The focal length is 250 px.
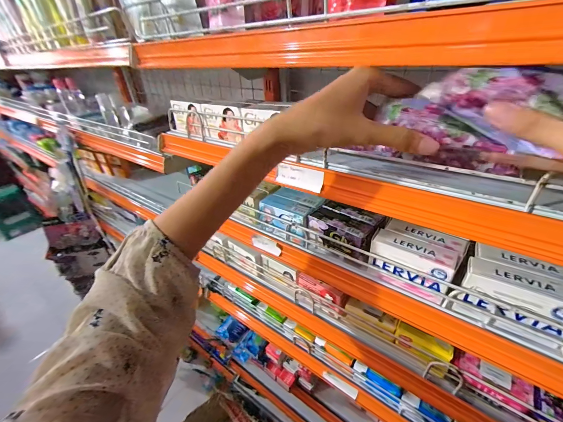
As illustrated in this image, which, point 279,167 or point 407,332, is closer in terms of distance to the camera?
point 279,167

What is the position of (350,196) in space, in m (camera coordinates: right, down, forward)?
(0.085, -0.017, 0.310)

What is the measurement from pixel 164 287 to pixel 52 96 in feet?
3.892

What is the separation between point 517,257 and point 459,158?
0.444 ft

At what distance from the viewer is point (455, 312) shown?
305 millimetres

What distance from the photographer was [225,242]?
1.960ft

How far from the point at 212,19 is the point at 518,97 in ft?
1.104

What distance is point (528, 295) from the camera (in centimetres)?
25.7

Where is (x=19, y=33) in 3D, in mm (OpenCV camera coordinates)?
(-770, -521, 743)

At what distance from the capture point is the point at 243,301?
2.220 feet

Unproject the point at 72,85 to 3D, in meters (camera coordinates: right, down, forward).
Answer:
(-0.650, -0.392, 0.789)

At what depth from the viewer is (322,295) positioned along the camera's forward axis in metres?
0.470

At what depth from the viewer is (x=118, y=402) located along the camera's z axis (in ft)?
0.726

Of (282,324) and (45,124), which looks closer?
(282,324)

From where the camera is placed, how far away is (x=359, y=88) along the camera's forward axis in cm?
21.0

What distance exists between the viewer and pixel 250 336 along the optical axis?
0.734m

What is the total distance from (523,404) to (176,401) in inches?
57.96

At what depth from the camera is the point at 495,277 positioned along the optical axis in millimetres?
271

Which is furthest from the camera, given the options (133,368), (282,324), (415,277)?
(282,324)

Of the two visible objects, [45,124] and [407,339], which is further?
[45,124]

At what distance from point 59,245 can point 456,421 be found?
141.1 centimetres

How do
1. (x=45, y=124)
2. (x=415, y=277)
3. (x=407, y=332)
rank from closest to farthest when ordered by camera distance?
(x=415, y=277) → (x=407, y=332) → (x=45, y=124)

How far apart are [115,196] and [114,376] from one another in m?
1.023
